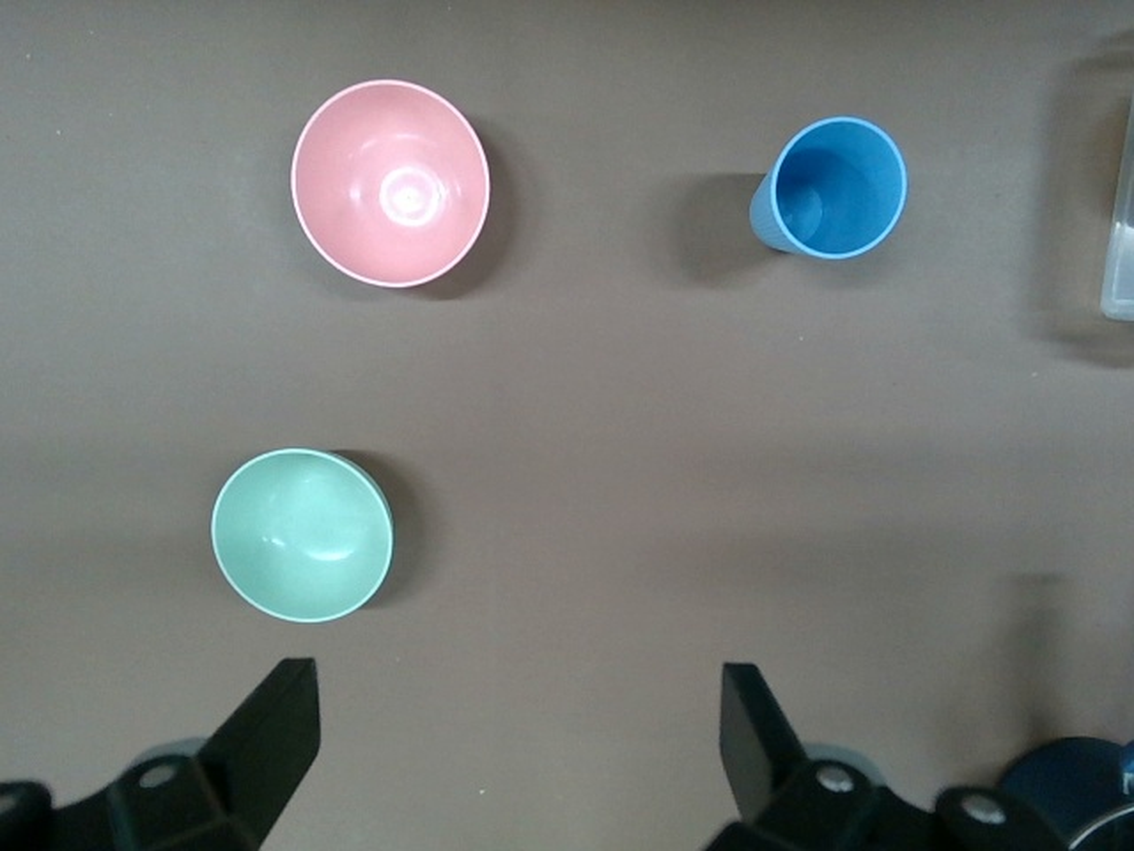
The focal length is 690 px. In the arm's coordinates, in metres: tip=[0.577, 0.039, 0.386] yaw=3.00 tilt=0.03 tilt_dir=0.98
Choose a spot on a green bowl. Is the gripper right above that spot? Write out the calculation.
Green bowl: pixel (302, 518)
Going straight down, the gripper lands at: (559, 433)
Error right in the picture ~ -0.211 m
Error up in the picture ~ -0.067 m
Picture right, in the arm's axes = (cos(yaw), sin(yaw)) = (cos(3.00), sin(3.00)) = (-0.990, 0.141)
Picture up, in the arm's axes = (-sin(yaw), cos(yaw)) = (-0.141, -0.990)
Move = error right * picture right + error up * picture up = -0.211 * (-0.990, 0.141) + (-0.067) * (-0.141, -0.990) = (0.218, 0.037) m
Target = tip + move = (0.577, 0.039) + (0.218, 0.037) = (0.795, 0.076) m
Length of the move = sqrt(0.218**2 + 0.037**2) = 0.221 m
Lined up (within 0.02 m)? 0.221 >= 0.02, so no
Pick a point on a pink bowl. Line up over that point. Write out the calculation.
Pink bowl: pixel (387, 167)
Going straight down, the gripper lands at: (559, 433)
Error right in the picture ~ -0.123 m
Error up in the picture ~ 0.202 m
Picture right, in the arm's axes = (cos(yaw), sin(yaw)) = (cos(3.00), sin(3.00)) = (-0.990, 0.141)
Picture up, in the arm's axes = (-sin(yaw), cos(yaw)) = (-0.141, -0.990)
Move = error right * picture right + error up * picture up = -0.123 * (-0.990, 0.141) + 0.202 * (-0.141, -0.990) = (0.093, -0.217) m
Target = tip + move = (0.577, 0.039) + (0.093, -0.217) = (0.670, -0.178) m
Length of the move = sqrt(0.093**2 + (-0.217)**2) = 0.236 m
Lined up already (within 0.02 m)? 0.236 >= 0.02, so no
